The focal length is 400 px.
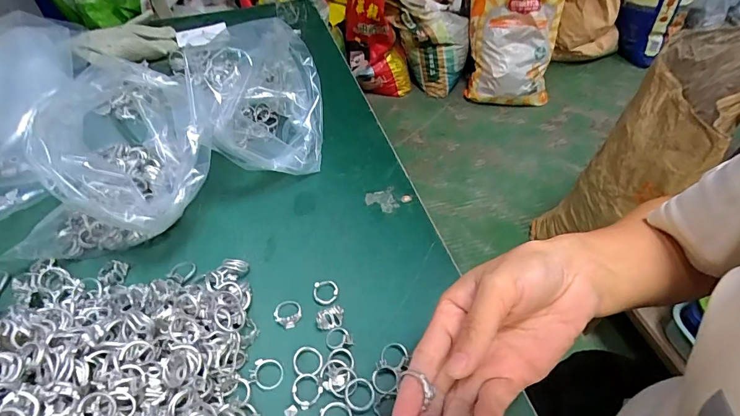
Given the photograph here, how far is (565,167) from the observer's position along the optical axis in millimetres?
1501

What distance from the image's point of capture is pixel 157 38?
0.567 m

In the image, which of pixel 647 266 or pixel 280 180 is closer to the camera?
pixel 647 266

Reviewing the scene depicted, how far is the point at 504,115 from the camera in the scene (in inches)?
67.44

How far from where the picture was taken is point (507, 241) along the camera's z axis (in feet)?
4.146

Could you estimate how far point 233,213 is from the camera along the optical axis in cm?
38.9

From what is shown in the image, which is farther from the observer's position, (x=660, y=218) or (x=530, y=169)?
(x=530, y=169)

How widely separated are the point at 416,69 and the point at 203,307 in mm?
1658

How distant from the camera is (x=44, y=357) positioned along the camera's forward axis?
0.763ft

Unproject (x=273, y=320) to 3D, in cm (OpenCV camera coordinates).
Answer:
(-7.7, 9.0, 32.0)

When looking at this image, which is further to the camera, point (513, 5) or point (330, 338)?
point (513, 5)

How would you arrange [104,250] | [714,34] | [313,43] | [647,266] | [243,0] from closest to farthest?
[647,266]
[104,250]
[313,43]
[714,34]
[243,0]

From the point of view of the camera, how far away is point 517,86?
1658 mm

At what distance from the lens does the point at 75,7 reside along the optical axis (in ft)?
3.998

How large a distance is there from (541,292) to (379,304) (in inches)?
5.49

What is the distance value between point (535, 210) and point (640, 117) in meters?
0.591

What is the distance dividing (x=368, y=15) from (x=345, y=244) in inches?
54.93

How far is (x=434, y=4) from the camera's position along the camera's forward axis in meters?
1.646

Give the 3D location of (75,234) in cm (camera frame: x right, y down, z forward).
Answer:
(-26.3, 2.4, 36.2)

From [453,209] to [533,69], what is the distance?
72.8 cm

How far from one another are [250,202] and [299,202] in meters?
0.048

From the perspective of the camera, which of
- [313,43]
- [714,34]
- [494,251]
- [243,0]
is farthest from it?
[243,0]

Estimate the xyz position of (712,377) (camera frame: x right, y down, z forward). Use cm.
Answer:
(16.7, 8.3, 19.7)
